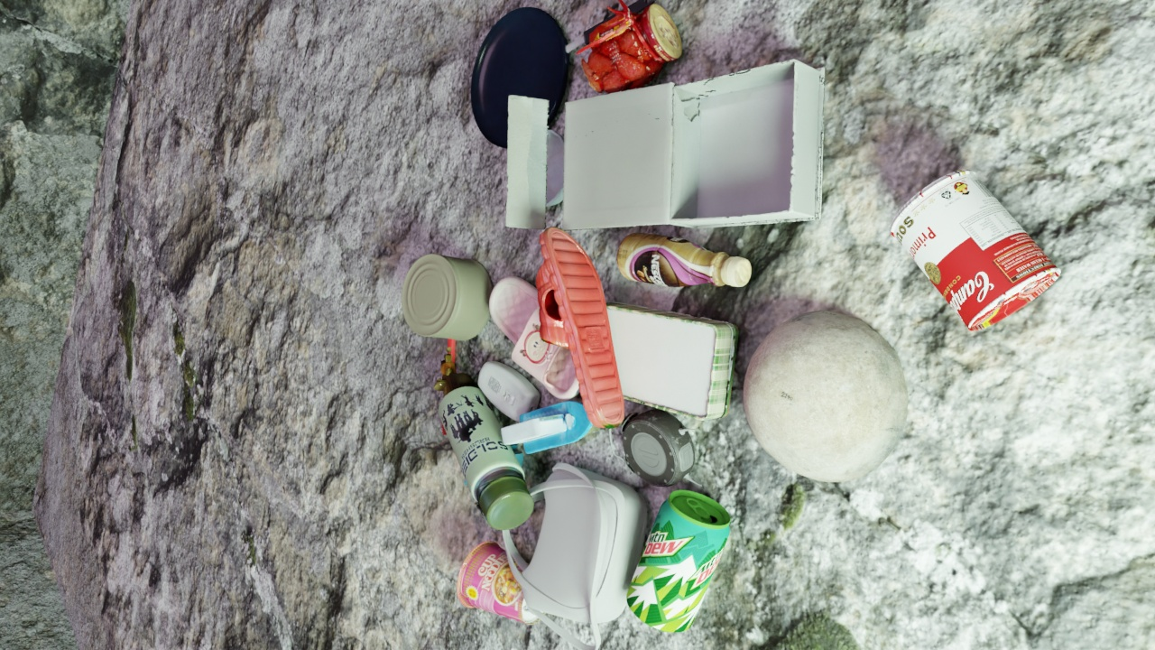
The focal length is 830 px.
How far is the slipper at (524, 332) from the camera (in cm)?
113.8
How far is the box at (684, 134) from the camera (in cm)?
96.6
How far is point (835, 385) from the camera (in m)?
0.803
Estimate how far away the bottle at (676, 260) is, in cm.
96.5
